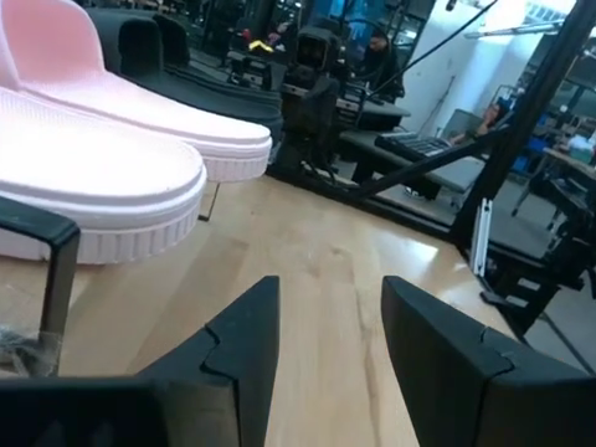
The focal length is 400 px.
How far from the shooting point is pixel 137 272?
0.384 m

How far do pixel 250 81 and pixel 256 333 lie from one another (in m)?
0.551

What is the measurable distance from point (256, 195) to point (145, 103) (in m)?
0.421

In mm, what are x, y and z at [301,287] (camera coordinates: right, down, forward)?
(4, 73, 461)

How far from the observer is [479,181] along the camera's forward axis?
0.757 metres

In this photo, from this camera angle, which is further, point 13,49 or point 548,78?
point 548,78

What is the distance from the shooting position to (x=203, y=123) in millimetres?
233

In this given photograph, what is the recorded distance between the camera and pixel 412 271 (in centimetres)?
61.2

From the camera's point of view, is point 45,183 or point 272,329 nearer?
point 272,329

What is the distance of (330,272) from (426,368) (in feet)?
1.438

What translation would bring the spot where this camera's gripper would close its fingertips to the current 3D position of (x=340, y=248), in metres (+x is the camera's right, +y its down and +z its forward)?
(0.052, 0.017, 0.479)

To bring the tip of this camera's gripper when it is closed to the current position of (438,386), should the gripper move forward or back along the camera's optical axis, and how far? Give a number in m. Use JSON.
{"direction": "back", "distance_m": 0.035}

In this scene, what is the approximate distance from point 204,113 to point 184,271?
20.2 cm

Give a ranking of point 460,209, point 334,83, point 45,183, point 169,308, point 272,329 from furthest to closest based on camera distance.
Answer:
1. point 460,209
2. point 334,83
3. point 169,308
4. point 45,183
5. point 272,329

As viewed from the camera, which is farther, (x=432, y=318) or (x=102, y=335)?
(x=102, y=335)

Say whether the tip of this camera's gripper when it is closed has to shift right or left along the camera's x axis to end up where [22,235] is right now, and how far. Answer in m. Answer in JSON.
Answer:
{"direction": "left", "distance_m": 0.074}

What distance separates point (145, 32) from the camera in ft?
1.013

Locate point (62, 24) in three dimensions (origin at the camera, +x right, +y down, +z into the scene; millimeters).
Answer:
(-133, -113, 227)

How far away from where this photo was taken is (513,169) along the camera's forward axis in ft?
2.647

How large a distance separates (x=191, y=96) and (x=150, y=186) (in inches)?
7.24

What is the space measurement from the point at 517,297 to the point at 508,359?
0.893 m

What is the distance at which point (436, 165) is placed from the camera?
2.475ft

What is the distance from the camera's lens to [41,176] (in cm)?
12.1

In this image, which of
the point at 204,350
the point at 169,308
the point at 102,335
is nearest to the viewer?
the point at 204,350

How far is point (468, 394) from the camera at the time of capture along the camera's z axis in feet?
0.211

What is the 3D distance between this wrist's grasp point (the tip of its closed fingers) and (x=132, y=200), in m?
0.071

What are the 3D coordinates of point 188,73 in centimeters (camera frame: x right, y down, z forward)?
(-9.9, -13.5, 36.4)
